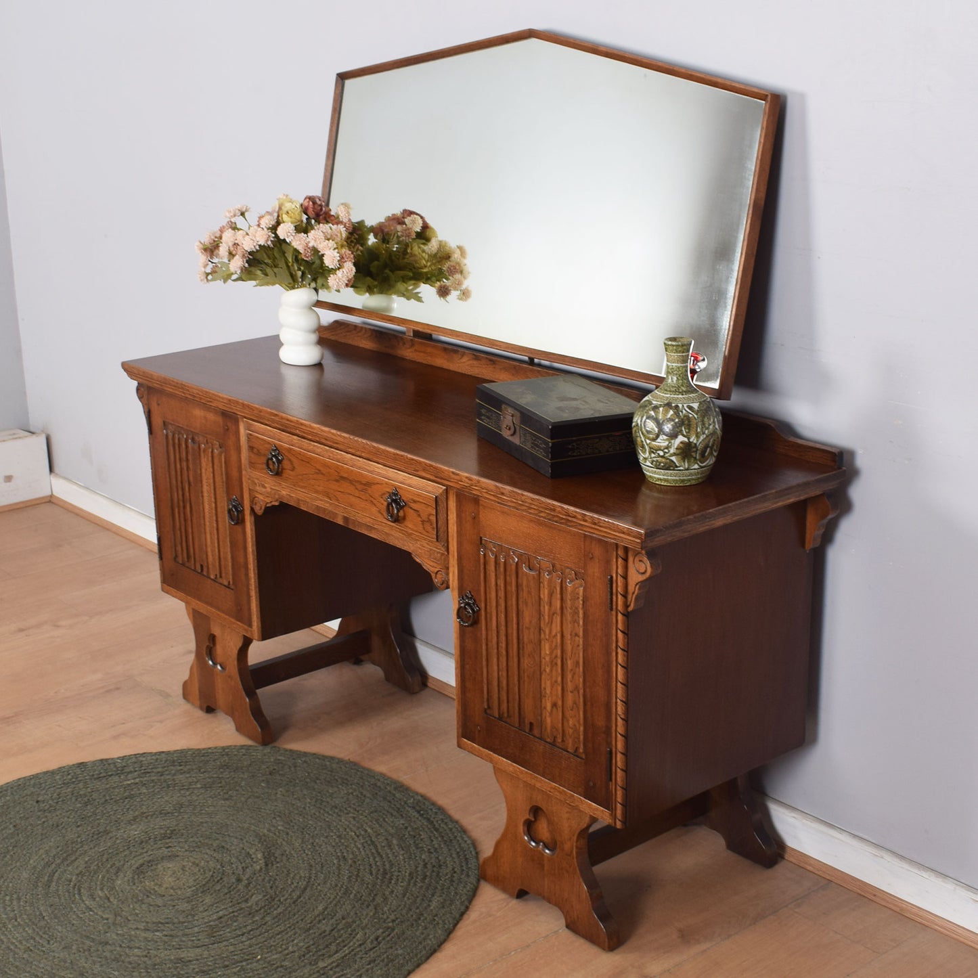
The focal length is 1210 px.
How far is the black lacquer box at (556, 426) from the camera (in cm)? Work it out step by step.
Edges: (476, 425), (637, 407)
Actual span ≈ 28.5 cm
Apparent span = √((637 - 476)² + (425 - 407)²) = 162 px
Depth = focal length × actual span / apparent span = 1210 × 28.5 / 162 = 212.9 cm
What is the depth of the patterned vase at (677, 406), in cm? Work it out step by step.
Edges: (677, 336), (676, 485)
Actual span ≈ 25.0 cm
Apparent span = √((677 - 676)² + (485 - 336)²) = 149 px
Depth = focal length × actual span / apparent span = 1210 × 25.0 / 149 = 203.0 cm
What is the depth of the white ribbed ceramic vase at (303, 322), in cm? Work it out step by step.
Edges: (300, 288), (301, 366)
Actual span ≈ 18.6 cm
Apparent span = √((301 - 300)² + (366 - 288)²) = 78 px
Depth = focal length × actual span / apparent span = 1210 × 18.6 / 78 = 288.5 cm
